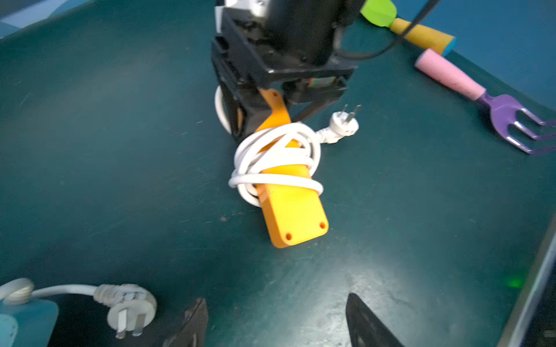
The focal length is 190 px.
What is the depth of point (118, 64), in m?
0.27
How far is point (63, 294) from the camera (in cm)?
18.7
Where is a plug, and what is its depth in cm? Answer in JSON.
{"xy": [343, 125], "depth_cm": 23.0}
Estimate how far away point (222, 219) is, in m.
0.22
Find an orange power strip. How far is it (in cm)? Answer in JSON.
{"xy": [293, 210], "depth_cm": 17.6}
